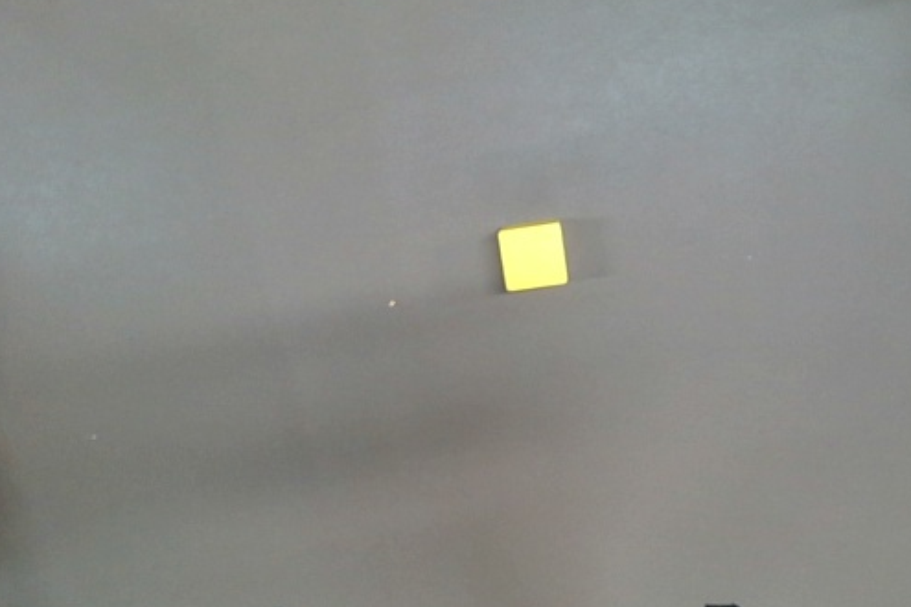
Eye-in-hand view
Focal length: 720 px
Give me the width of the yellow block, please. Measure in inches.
Approx. 2.0 inches.
